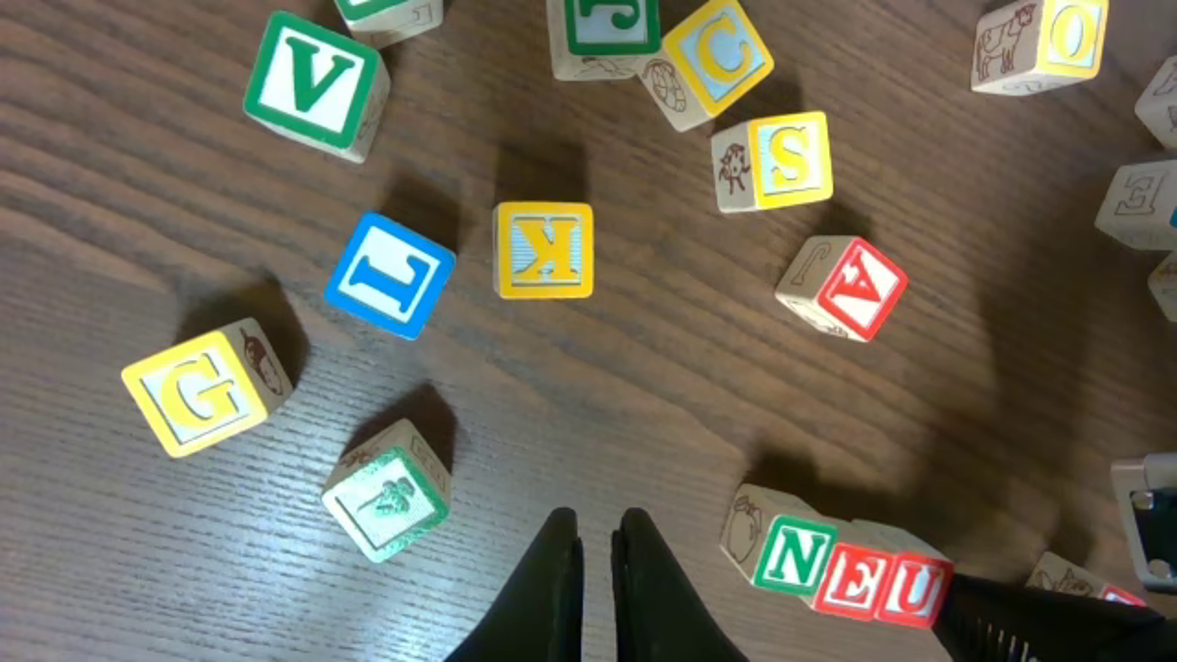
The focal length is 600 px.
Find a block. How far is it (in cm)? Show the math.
Location: (210, 387)
Endpoints: (188, 341), (231, 436)
Size in pixels = √((231 − 188)² + (436 − 341)²) = 104 px
True size ≈ 3.0 cm
Depth = focal length × true size / size in pixels = 600 × 3.0 / 104 = 17.3 cm
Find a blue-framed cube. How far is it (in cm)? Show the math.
Location: (394, 269)
Endpoints: (344, 253), (436, 299)
Size in pixels = √((436 − 344)² + (299 − 253)²) = 103 px
True size ≈ 3.0 cm
Depth = focal length × true size / size in pixels = 600 × 3.0 / 103 = 17.5 cm
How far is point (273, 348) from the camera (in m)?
0.202
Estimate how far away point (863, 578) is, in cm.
23.5
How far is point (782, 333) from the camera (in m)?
0.245
